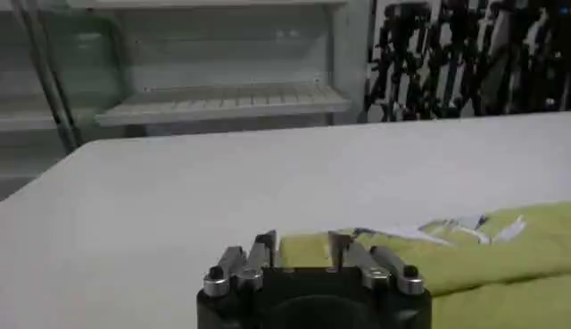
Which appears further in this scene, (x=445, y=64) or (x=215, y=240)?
(x=445, y=64)

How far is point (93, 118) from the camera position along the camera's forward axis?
3.296 feet

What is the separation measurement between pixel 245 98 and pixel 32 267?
94.7cm

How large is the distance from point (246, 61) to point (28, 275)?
119.6 cm

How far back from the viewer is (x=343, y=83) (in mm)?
1162

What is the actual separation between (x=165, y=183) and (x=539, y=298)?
1.433 feet

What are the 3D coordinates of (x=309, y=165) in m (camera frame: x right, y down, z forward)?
(0.037, -0.004, 0.478)

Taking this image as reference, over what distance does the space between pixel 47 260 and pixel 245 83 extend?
1169 mm

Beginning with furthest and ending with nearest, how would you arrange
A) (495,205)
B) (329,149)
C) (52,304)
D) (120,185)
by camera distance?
(329,149), (120,185), (495,205), (52,304)

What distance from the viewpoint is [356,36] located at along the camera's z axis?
998 mm

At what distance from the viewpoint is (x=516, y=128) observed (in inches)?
24.26

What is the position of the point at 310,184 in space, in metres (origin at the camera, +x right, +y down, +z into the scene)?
(0.035, 0.023, 0.424)

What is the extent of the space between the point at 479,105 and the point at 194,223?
1507 millimetres

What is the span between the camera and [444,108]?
1.281 metres

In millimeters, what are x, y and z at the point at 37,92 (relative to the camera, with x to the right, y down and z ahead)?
(-1072, -325, 1256)

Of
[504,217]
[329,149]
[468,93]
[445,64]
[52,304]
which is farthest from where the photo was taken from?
[468,93]

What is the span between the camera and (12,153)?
4.307 ft

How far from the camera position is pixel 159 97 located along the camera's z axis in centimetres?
120.2

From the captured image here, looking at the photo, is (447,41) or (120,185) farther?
(447,41)

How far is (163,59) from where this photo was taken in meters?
1.278

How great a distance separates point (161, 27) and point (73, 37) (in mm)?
379

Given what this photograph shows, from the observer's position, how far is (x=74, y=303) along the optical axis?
248 mm

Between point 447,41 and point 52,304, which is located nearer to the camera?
point 52,304
